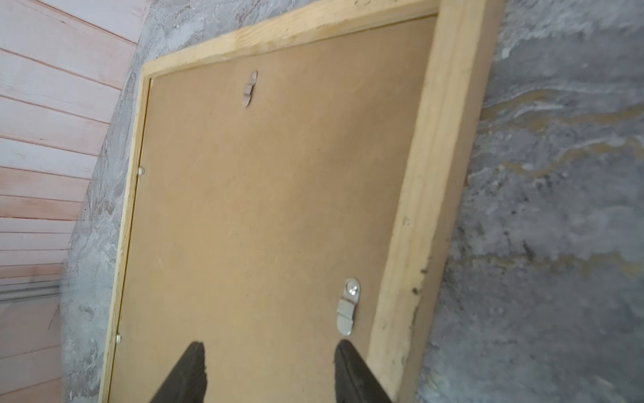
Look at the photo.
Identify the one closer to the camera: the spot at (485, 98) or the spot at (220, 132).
The spot at (485, 98)

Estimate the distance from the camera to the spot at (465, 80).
10.3 centimeters

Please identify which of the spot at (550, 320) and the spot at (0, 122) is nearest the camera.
The spot at (550, 320)

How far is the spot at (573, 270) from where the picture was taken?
10.5 centimeters

